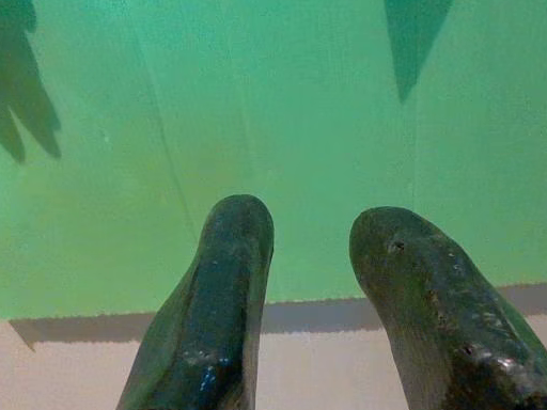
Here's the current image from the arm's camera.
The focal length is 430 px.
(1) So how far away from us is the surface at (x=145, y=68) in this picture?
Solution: 18.6 cm
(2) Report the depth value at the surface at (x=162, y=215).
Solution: 22.9 cm
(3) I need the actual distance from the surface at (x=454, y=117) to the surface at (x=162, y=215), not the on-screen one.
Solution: 15.1 cm
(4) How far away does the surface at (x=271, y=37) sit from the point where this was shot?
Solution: 17.6 cm
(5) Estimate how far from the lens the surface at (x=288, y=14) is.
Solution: 17.1 cm
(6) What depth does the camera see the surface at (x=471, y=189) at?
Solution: 21.1 cm
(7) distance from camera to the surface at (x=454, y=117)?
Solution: 19.0 cm
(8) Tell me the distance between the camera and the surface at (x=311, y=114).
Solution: 19.3 cm
